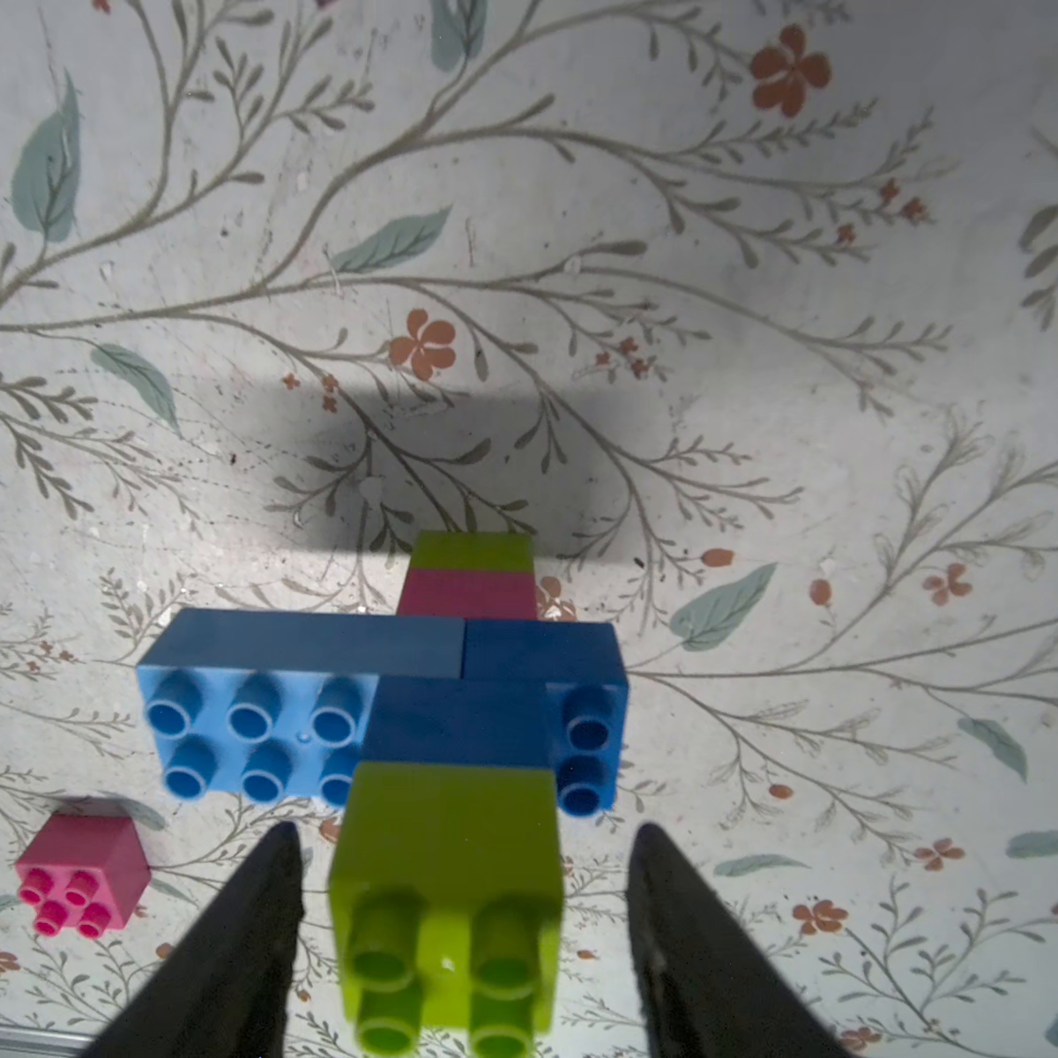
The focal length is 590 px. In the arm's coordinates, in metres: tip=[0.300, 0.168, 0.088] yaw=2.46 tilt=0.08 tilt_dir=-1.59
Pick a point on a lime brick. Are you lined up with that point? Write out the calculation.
Lime brick: pixel (447, 853)
Going straight down, the gripper lands at: (475, 855)
Offset right in the picture ≈ -0.003 m
Offset up in the picture ≈ 0.013 m
Picture right, in the arm's axes = (cos(yaw), sin(yaw)) = (cos(2.46), sin(2.46)) = (-0.777, 0.630)
Picture up, in the arm's axes = (-sin(yaw), cos(yaw)) = (-0.630, -0.777)
Move = offset right * picture right + offset up * picture up = -0.003 * (-0.777, 0.630) + 0.013 * (-0.630, -0.777) = (-0.006, -0.012) m
Goal = tip + move = (0.300, 0.168) + (-0.006, -0.012) = (0.294, 0.156) m
Length of the move = sqrt((-0.006)^2 + (-0.012)^2) = 0.013 m
Lined up (within 0.02 m)? 0.013 < 0.02, so yes
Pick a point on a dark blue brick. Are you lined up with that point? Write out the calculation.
Dark blue brick: pixel (456, 733)
Going straight down, the gripper lands at: (475, 855)
Offset right in the picture ≈ -0.004 m
Offset up in the picture ≈ 0.014 m
Picture right, in the arm's axes = (cos(yaw), sin(yaw)) = (cos(2.46), sin(2.46)) = (-0.777, 0.630)
Picture up, in the arm's axes = (-sin(yaw), cos(yaw)) = (-0.630, -0.777)
Move = offset right * picture right + offset up * picture up = -0.004 * (-0.777, 0.630) + 0.014 * (-0.630, -0.777) = (-0.006, -0.013) m
Goal = tip + move = (0.300, 0.168) + (-0.006, -0.013) = (0.294, 0.155) m
Length of the move = sqrt((-0.006)^2 + (-0.013)^2) = 0.014 m
Lined up (within 0.02 m)? 0.014 < 0.02, so yes
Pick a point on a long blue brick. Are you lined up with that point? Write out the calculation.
Long blue brick: pixel (255, 725)
Going straight down, the gripper lands at: (475, 855)
Offset right in the picture ≈ -0.044 m
Offset up in the picture ≈ 0.005 m
Picture right, in the arm's axes = (cos(yaw), sin(yaw)) = (cos(2.46), sin(2.46)) = (-0.777, 0.630)
Picture up, in the arm's axes = (-sin(yaw), cos(yaw)) = (-0.630, -0.777)
Move = offset right * picture right + offset up * picture up = -0.044 * (-0.777, 0.630) + 0.005 * (-0.630, -0.777) = (0.031, -0.032) m
Goal = tip + move = (0.300, 0.168) + (0.031, -0.032) = (0.331, 0.136) m
Length of the move = sqrt(0.031^2 + (-0.032)^2) = 0.045 m
Lined up (within 0.02 m)? 0.045 >= 0.02, so no
